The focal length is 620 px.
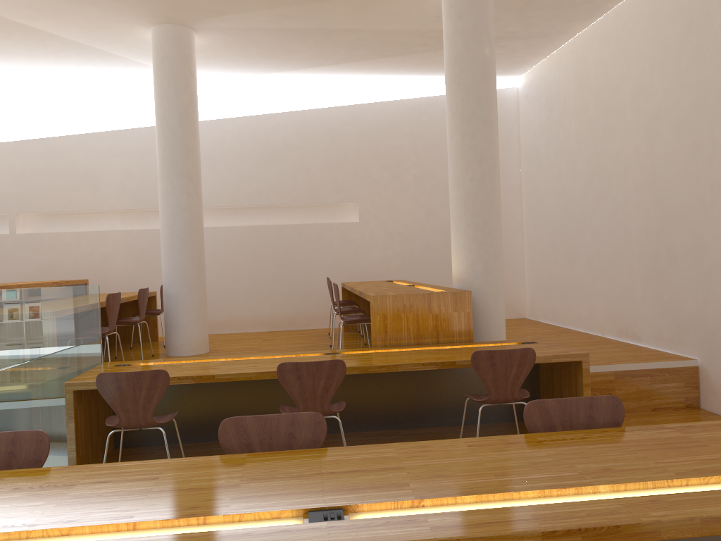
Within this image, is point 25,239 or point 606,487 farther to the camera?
point 25,239

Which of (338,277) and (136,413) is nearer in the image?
(136,413)

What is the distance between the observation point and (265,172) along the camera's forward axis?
811 cm

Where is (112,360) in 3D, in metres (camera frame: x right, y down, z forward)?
(-2.41, 0.87, 6.07)

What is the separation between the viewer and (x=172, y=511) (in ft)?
5.38

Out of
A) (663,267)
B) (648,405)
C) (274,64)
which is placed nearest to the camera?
(648,405)

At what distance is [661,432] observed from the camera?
85.5 inches

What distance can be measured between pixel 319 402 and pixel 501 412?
173 centimetres

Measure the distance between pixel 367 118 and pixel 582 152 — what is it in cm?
287

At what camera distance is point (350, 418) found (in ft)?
14.8

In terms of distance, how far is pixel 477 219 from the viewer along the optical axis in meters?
5.09

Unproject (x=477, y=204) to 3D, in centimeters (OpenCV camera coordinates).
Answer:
(95, -54, 509)

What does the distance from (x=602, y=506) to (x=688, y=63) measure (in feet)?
14.3

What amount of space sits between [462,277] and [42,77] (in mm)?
5821

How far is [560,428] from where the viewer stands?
2.33m

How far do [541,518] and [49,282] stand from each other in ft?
19.5

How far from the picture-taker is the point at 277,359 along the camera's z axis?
4176mm

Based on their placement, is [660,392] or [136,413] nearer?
[136,413]

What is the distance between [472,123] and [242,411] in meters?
2.89

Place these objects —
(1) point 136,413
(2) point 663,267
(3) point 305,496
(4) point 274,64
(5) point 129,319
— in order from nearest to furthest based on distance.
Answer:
(3) point 305,496 < (1) point 136,413 < (2) point 663,267 < (5) point 129,319 < (4) point 274,64

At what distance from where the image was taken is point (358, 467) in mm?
1929

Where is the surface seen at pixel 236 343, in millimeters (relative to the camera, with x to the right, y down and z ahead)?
(-1393, 817, 7000)

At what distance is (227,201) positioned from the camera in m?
8.07
